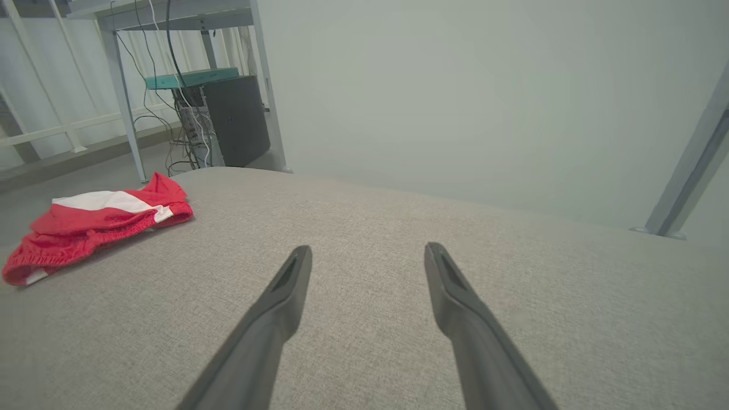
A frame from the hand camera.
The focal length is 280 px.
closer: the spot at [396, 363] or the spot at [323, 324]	spot at [396, 363]
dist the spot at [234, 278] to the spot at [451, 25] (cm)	59.7
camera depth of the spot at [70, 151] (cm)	147.5
